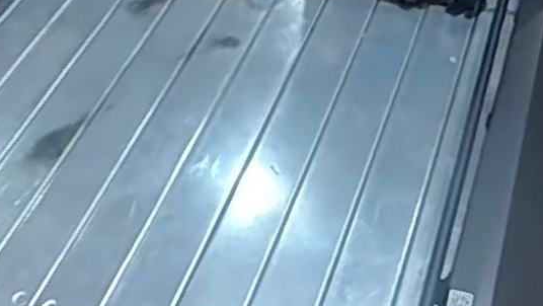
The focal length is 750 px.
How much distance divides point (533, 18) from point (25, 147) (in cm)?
96.6

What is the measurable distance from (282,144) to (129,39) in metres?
0.425

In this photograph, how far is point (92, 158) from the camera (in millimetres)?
1343

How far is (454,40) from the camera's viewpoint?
5.019ft

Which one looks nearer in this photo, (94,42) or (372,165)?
(372,165)

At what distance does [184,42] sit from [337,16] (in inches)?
12.34

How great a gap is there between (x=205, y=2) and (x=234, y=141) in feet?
1.322

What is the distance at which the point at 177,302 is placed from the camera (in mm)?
1126

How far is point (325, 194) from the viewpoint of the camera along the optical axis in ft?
4.183

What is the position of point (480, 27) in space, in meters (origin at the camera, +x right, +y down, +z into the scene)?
(0.416, -0.247, 1.511)

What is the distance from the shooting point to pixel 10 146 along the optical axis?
4.491 ft

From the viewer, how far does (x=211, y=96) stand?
1.426 metres

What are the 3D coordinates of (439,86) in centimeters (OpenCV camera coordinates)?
(31.3, -12.3, 141.4)

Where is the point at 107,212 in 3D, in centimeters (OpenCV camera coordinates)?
(-27.1, 10.0, 126.1)

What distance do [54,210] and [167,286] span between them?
26.1 centimetres

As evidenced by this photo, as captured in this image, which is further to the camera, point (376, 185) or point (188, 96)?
point (188, 96)

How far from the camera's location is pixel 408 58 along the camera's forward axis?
149.9 centimetres

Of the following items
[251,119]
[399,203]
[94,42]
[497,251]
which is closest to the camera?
[497,251]

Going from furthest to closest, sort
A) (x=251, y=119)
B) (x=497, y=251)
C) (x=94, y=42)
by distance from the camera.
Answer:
(x=94, y=42) → (x=251, y=119) → (x=497, y=251)

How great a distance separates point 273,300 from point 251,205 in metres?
0.189

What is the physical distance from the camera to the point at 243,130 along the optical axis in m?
1.360

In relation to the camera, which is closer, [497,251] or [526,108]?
[497,251]

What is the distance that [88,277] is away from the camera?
1.166 m
